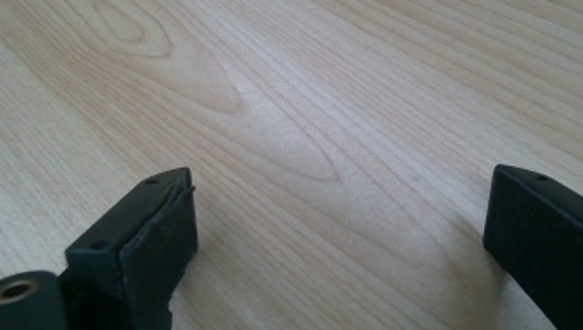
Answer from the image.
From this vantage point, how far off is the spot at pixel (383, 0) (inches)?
5.9 in
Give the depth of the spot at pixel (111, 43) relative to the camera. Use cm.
14.1 cm
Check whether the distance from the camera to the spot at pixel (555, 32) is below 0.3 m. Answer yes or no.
Yes
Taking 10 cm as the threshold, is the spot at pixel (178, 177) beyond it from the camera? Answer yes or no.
No
